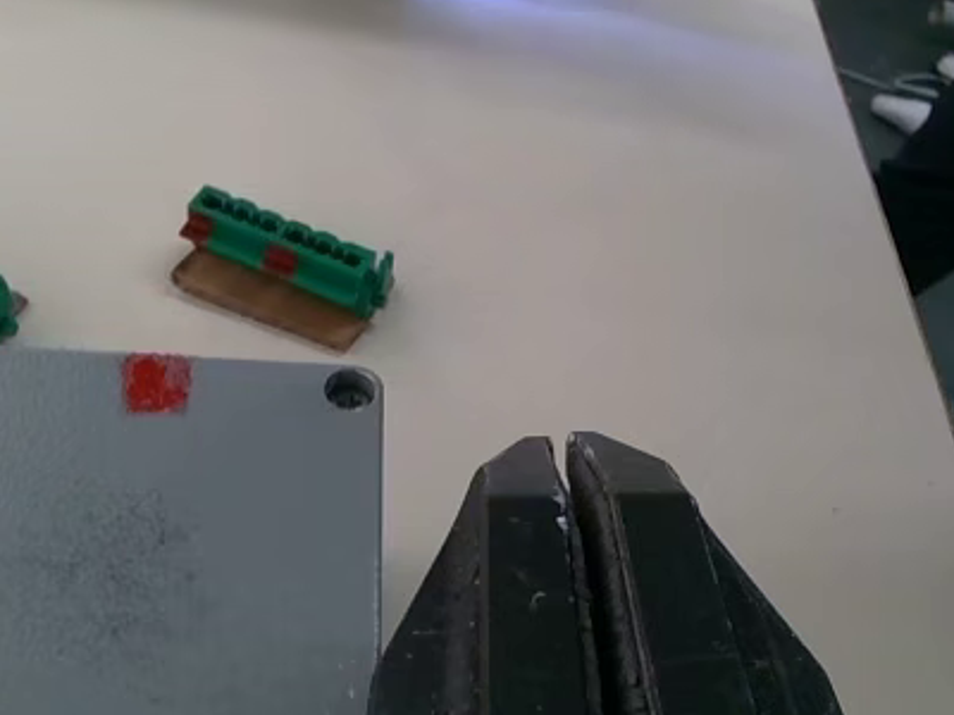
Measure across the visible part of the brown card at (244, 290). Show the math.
Real size ~ 4.3 cm
Edges: (180, 266), (360, 335)
Apparent size = sqrt((360 - 180)**2 + (335 - 266)**2) = 193 px
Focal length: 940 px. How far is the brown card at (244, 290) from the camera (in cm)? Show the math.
Distance from the camera = focal length * real size / apparent size = 940 * 4.3 / 193 = 20.9 cm
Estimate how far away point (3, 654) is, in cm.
10.0
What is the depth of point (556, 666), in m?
0.062
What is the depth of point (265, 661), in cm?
10.4
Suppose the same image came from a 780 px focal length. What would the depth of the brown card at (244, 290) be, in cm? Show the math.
Distance from the camera = focal length * real size / apparent size = 780 * 4.3 / 193 = 17.4 cm
